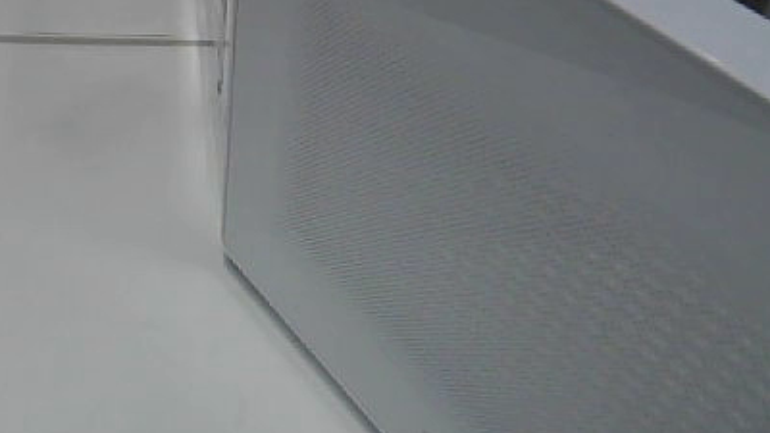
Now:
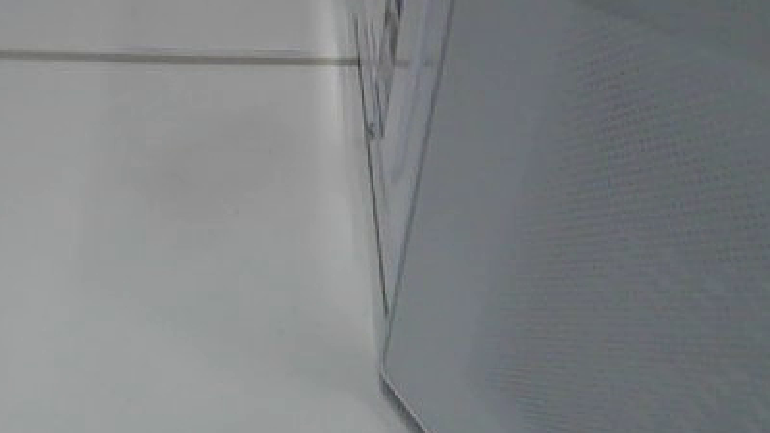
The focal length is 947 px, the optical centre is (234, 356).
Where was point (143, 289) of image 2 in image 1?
[45, 204]
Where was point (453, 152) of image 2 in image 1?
[247, 71]
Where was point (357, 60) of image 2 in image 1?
[211, 41]
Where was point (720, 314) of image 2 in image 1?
[382, 142]
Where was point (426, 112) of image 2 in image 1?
[229, 46]
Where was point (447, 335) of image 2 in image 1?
[257, 205]
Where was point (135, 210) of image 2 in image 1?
[38, 150]
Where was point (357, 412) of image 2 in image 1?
[205, 281]
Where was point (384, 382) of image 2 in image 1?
[225, 256]
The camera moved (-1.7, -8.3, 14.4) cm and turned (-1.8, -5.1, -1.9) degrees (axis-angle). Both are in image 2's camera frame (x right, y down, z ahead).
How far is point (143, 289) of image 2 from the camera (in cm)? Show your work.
Same point in image 1: (45, 204)
Lens distortion: small
With the camera's turn undone = (45, 204) rotated by (1.8, 5.1, 1.9) degrees = (136, 171)
Parallax in y = 171 − 289 = -118 px
Pixels from centre = 171 − 356 = -185 px
Depth = (focal length × move down − pixels from centre × move ahead) ÷ parallax = (947 × (-8.3) − (-185) × 14.4) ÷ (-118) = (-7860.1 − (-2664)) ÷ (-118) = -5196.1 ÷ (-118) = 44.0 cm
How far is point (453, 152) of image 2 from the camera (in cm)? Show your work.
Same point in image 1: (247, 71)
Lens distortion: small
With the camera's turn undone = (247, 71) rotated by (1.8, 5.1, 1.9) degrees = (342, 39)
Parallax in y = 39 − 152 = -113 px
Pixels from centre = 39 − 356 = -317 px
Depth = (focal length × move down − pixels from centre × move ahead) ÷ parallax = (947 × (-8.3) − (-317) × 14.4) ÷ (-113) = (-7860.1 − (-4564.8)) ÷ (-113) = -3295.3 ÷ (-113) = 29.2 cm
